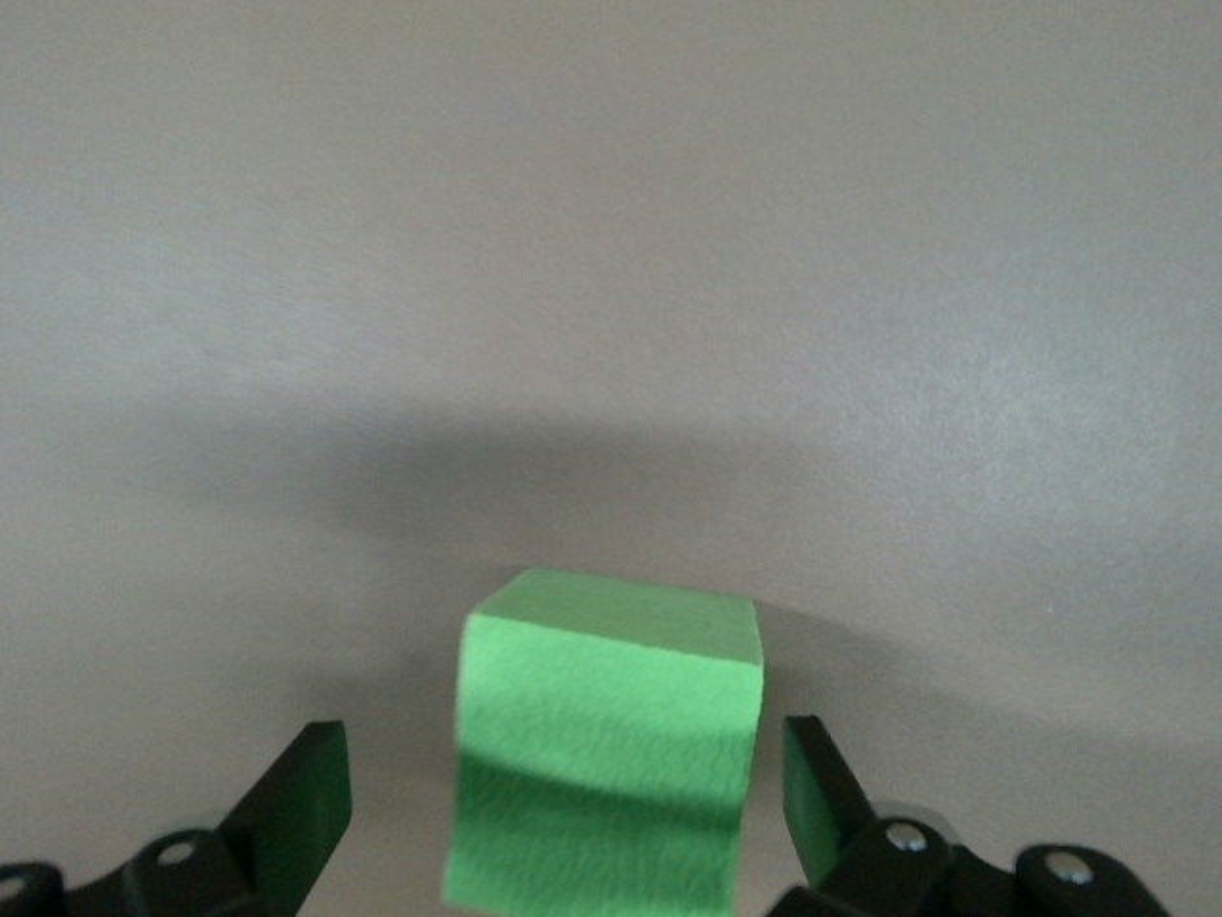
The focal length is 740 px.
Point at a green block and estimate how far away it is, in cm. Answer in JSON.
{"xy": [608, 692], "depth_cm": 14.3}
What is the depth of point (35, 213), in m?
0.227
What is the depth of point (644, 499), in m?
0.200
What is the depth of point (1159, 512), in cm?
18.0
